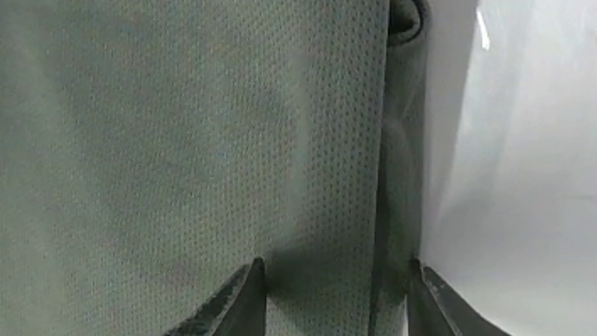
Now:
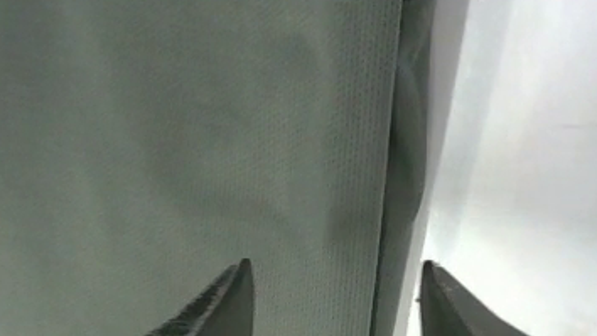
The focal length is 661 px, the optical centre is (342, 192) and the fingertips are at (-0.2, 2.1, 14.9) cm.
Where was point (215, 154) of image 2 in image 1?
[182, 219]
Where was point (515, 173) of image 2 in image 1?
[523, 247]
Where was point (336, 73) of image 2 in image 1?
[312, 133]
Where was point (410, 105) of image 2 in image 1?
[401, 162]
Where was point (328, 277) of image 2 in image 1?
out of view
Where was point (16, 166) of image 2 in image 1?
out of view
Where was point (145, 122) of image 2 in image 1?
[105, 176]
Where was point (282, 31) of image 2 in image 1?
[251, 82]
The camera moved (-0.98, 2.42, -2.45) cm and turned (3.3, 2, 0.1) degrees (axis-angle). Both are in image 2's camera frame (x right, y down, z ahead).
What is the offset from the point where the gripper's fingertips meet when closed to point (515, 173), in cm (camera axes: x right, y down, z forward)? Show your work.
Same point in image 1: (523, 247)
Lens distortion: small
Corrected for the turn = (523, 247) rotated by (-3.3, -2, -0.1) degrees = (500, 285)
Disparity in y = 285 - 173 = 112 px
Pixels from centre = 285 - 192 = 93 px
Depth = (focal length × move down - pixels from centre × move ahead) / disparity = (661 × 2.42 - 93 × (-2.45)) / 112 = (1599.62 - (-227.85)) / 112 = 1827.47 / 112 = 16.3 cm
Right of the camera = (x - centre x) × depth / focal length = (515 - 342) × 16.3 / 661 = 4.3 cm
Down from the camera = (y - centre y) × depth / focal length = (173 - 192) × 16.3 / 661 = -0.5 cm
From the fingertips = (right, down, depth) - fingertips = (4.3, -0.5, 16.3) - (-0.2, 2.1, 14.9) = (4.5, -2.6, 1.4) cm
Is that point where the fingertips would close? no
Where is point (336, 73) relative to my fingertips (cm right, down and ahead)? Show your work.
Same point in image 1: (312, 133)
Lens distortion: small
Corrected for the turn = (312, 133) rotated by (-3.3, -2, -0.1) degrees = (289, 171)
Disparity in y = 171 - 73 = 98 px
Pixels from centre = 171 - 192 = -21 px
Depth = (focal length × move down - pixels from centre × move ahead) / disparity = (661 × 2.42 - (-21) × (-2.45)) / 98 = (1599.62 - 51.45) / 98 = 1548.17 / 98 = 15.8 cm
Right of the camera = (x - centre x) × depth / focal length = (336 - 342) × 15.8 / 661 = -0.1 cm
Down from the camera = (y - centre y) × depth / focal length = (73 - 192) × 15.8 / 661 = -2.8 cm
From the fingertips = (right, down, depth) - fingertips = (-0.1, -2.8, 15.8) - (-0.2, 2.1, 14.9) = (0.1, -4.9, 0.9) cm
Is that point where the fingertips would close? no
